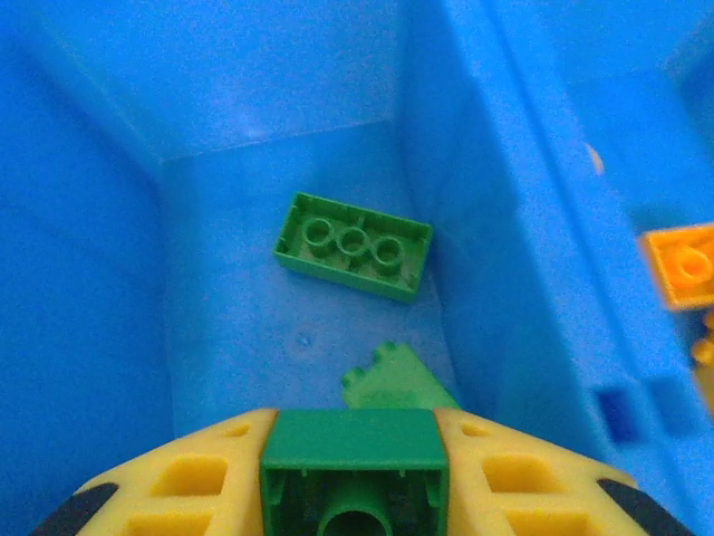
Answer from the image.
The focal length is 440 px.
Between the green lego near <355, 467> and the green brick near <355, 245>, the nearer to the camera turns out to be the green lego.
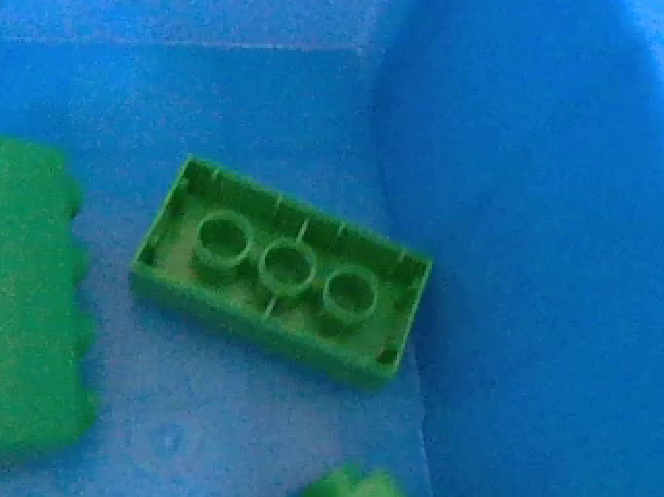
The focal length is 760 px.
Between the spot at pixel <624, 33> and the spot at pixel <426, 430>, the nearer to the camera turns out to be the spot at pixel <624, 33>.
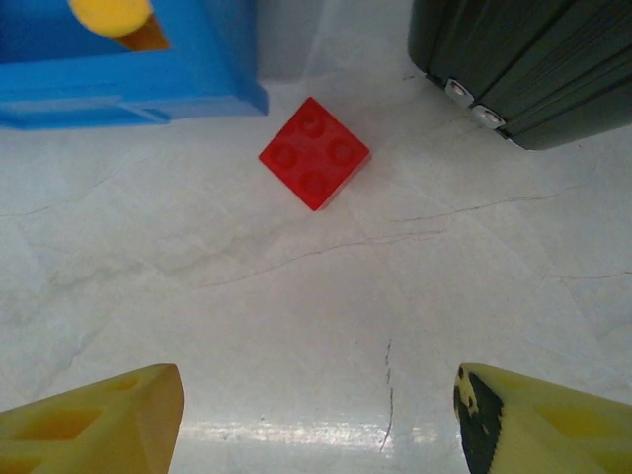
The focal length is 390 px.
Between the spot at pixel <77, 219> and the small red brick near <314, 152>, the nearer to the camera turns out to be the small red brick near <314, 152>.
